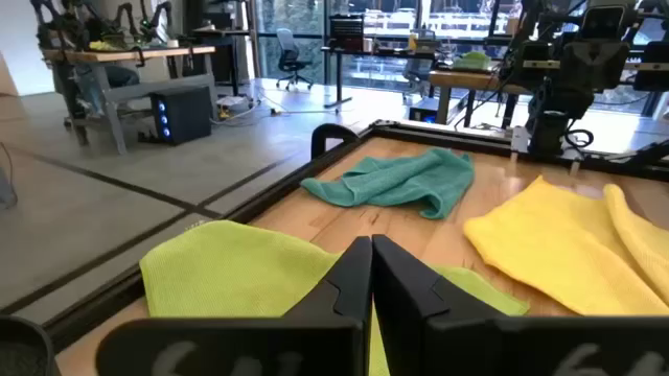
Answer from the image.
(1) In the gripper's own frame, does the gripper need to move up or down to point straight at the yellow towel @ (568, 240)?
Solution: Down.
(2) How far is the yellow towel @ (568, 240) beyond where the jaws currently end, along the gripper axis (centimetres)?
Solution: Around 28.4 centimetres.
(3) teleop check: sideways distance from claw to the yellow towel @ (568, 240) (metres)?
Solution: 0.281 metres right.
